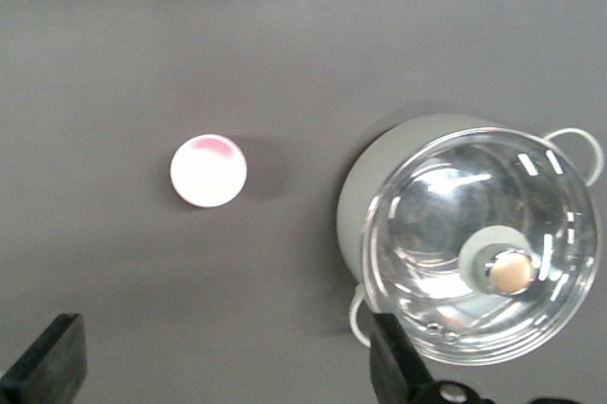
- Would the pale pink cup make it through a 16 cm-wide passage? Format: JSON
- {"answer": true}
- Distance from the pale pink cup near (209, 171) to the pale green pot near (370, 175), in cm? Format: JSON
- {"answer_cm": 16.9}
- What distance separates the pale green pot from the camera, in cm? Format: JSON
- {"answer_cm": 51.2}
